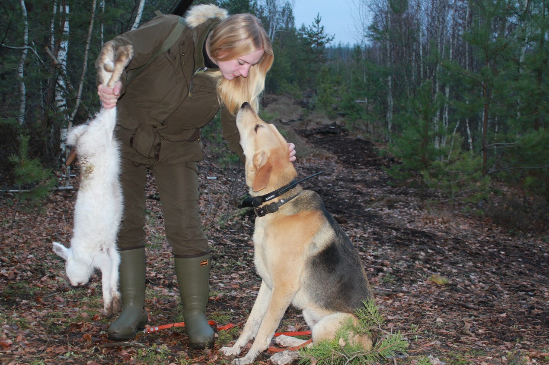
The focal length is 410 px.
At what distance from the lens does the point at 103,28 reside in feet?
28.3

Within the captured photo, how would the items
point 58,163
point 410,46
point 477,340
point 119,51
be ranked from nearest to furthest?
point 119,51 < point 477,340 < point 58,163 < point 410,46

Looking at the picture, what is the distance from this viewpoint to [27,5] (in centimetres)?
845

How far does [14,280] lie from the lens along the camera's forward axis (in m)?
4.17

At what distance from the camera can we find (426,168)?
11.0 metres

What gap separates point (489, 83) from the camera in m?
10.5

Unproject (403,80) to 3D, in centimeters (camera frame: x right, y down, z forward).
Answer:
(750, -595, 2340)

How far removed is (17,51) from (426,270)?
906cm

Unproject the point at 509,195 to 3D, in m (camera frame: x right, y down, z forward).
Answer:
(6.59, 0.37, 11.27)

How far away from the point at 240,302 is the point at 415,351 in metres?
1.78

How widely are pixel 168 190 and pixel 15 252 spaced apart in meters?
3.06

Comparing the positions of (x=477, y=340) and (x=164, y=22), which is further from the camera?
(x=477, y=340)

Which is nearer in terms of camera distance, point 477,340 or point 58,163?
point 477,340

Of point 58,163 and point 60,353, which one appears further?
point 58,163

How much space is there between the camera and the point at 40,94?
831 cm

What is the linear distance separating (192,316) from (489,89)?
11.0 metres

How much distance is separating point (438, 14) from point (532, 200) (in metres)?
14.0

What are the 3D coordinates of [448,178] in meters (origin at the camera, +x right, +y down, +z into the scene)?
(4.51, -0.11, 10.43)

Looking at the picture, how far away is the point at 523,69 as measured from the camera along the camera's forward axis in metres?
11.0

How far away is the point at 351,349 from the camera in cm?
257

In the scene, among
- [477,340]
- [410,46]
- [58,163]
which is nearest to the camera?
[477,340]

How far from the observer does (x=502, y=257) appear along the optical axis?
25.3 ft

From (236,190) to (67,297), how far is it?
6200 millimetres
